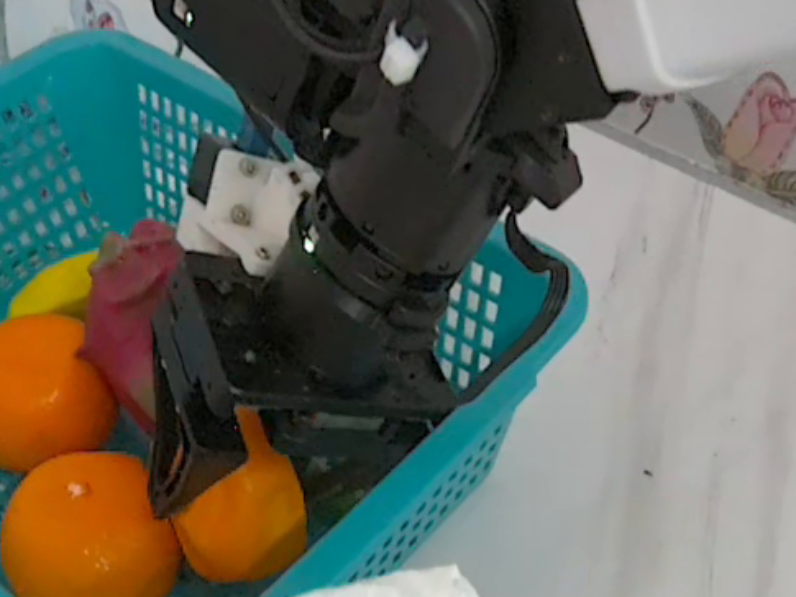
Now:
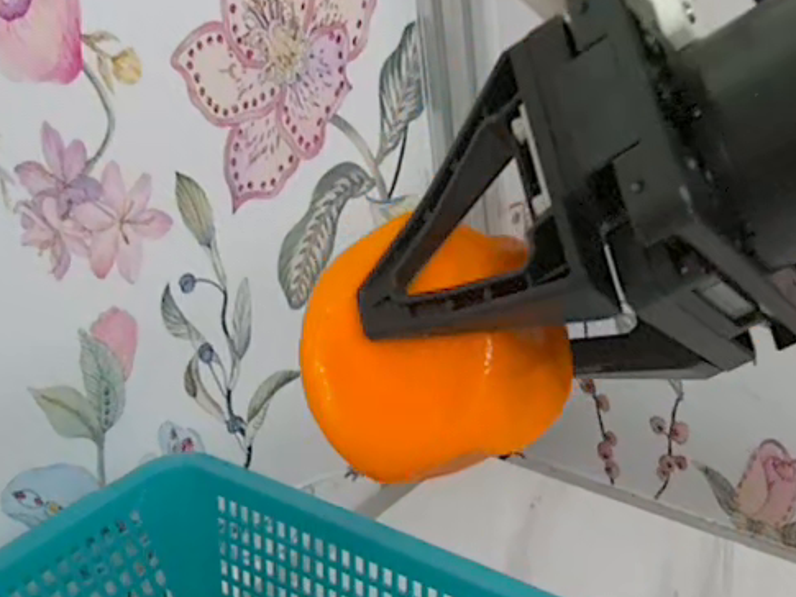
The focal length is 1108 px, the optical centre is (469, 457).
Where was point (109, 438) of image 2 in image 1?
[10, 3]
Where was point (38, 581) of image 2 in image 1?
out of view
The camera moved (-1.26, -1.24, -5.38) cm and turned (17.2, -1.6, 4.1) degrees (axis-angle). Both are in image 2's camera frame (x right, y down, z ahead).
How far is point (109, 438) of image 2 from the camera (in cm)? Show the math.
In image 1: (10, 3)
Lens distortion: small, but non-square pixels can throw off triangulation
Depth: about 68.7 cm
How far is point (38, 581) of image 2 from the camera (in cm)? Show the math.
In image 1: out of view, so can't triangulate
Depth: about 64.1 cm
